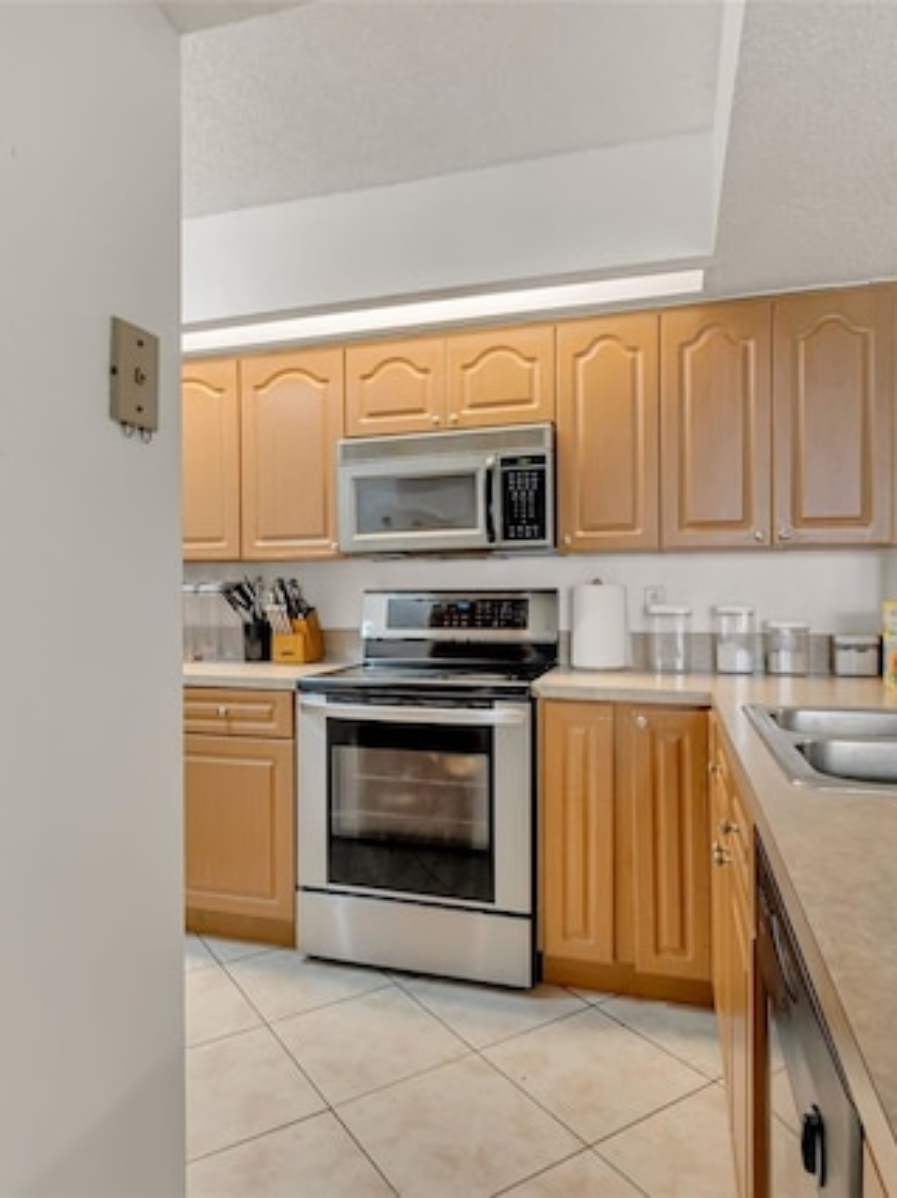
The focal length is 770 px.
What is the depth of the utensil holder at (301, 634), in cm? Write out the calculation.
Opposite edges: (311, 609), (311, 664)
True size ≈ 21.2 cm
Size in pixels = 664 - 609 = 55 px
Distance = focal length · true size / size in pixels = 770 · 21.2 / 55 = 296.8 cm
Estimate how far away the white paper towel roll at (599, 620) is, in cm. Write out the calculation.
Opposite edges: (599, 581), (600, 671)
True size ≈ 30.6 cm
Size in pixels = √((600 - 599)² + (671 - 581)²) = 90 px
Distance = focal length · true size / size in pixels = 770 · 30.6 / 90 = 261.8 cm
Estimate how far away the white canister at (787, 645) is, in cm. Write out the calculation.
Opposite edges: (787, 621), (787, 676)
True size ≈ 18.0 cm
Size in pixels = 676 - 621 = 55 px
Distance = focal length · true size / size in pixels = 770 · 18.0 / 55 = 252.0 cm
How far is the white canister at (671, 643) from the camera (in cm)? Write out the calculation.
Opposite edges: (668, 604), (668, 672)
True size ≈ 24.2 cm
Size in pixels = 672 - 604 = 68 px
Distance = focal length · true size / size in pixels = 770 · 24.2 / 68 = 274.0 cm
